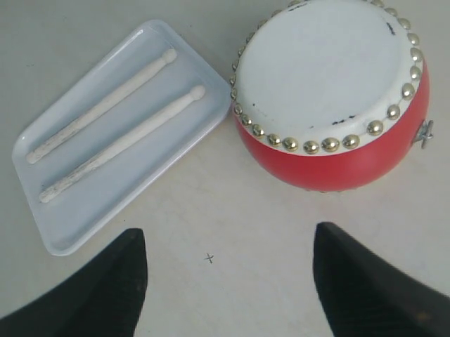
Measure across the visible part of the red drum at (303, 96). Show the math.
Actual span ≈ 12.3 cm
Opposite edges: (234, 102), (429, 87)
Span in pixels = √((429 − 234)² + (102 − 87)²) = 196 px
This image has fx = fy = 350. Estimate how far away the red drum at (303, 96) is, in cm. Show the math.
Depth = focal length × actual span / span in pixels = 350 × 12.3 / 196 = 22.0 cm
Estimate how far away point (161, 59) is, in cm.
40.9
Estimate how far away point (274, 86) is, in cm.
22.5
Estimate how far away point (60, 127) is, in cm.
43.9
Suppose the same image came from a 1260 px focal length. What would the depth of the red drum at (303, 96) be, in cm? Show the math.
Depth = focal length × actual span / span in pixels = 1260 × 12.3 / 196 = 79.1 cm
